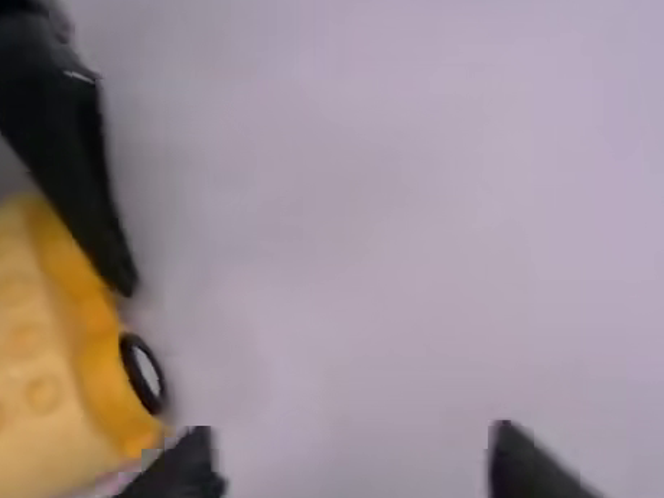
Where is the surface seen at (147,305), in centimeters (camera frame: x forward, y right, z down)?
(20.7, -6.7, 2.0)

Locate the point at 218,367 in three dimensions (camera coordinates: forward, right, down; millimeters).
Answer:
(200, -40, 41)

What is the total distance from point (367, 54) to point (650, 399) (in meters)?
0.180

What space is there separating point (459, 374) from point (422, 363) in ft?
0.046

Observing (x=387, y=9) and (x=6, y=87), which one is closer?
(x=6, y=87)

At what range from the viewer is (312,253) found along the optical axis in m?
0.216

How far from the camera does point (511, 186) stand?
22.9 centimetres

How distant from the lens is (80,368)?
0.162m

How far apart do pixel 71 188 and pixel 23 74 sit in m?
0.033

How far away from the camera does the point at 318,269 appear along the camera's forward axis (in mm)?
214

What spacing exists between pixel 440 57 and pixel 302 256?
0.372 feet

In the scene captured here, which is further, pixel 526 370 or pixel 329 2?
pixel 329 2

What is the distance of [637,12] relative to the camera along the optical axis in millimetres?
267

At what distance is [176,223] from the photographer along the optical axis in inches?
8.63

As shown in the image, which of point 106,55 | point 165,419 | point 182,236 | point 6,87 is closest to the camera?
point 6,87

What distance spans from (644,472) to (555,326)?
57mm

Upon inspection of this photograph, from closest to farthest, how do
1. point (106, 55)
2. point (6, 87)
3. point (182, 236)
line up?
point (6, 87), point (182, 236), point (106, 55)

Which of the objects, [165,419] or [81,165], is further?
[165,419]

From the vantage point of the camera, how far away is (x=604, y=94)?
0.248m

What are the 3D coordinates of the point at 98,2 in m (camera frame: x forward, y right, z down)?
(0.258, -0.106, -0.112)

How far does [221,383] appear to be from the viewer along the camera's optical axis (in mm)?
197

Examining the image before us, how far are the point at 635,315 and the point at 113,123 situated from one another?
0.724 feet

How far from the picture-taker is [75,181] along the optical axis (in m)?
0.164
